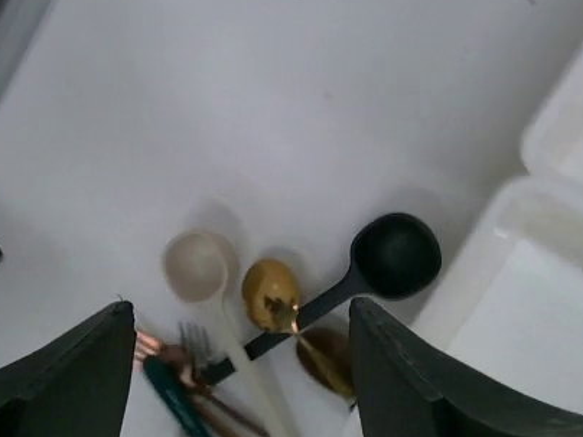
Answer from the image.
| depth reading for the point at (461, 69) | 33.4 centimetres. |
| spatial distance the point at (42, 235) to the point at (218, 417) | 20.0 centimetres. |
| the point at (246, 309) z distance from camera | 35.6 centimetres. |
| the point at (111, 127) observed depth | 42.1 centimetres. |
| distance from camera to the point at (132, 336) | 14.3 centimetres. |
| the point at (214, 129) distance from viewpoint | 38.9 centimetres. |
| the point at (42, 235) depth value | 43.5 centimetres. |
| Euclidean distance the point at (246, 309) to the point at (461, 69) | 19.1 centimetres. |
